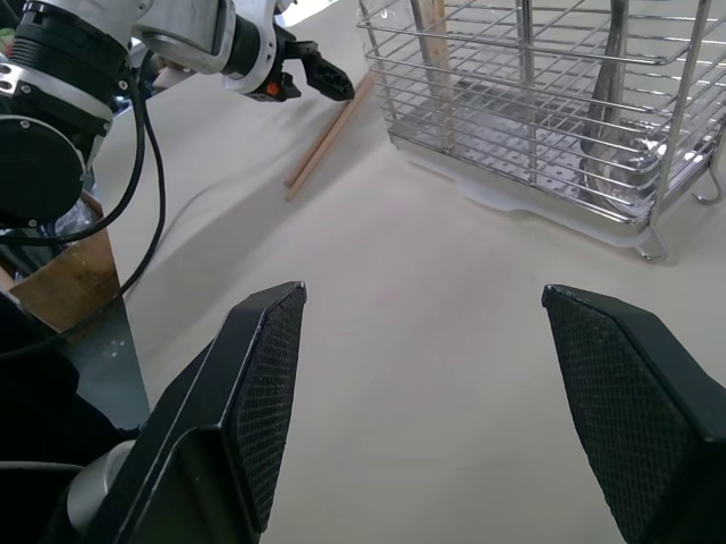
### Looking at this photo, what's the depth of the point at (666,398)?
approx. 6.0 cm

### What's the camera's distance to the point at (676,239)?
approx. 23.7 cm

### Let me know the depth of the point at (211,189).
approx. 43.1 cm

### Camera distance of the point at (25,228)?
approx. 27.8 cm

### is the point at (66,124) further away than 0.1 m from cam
yep

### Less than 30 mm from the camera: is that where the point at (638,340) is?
nope

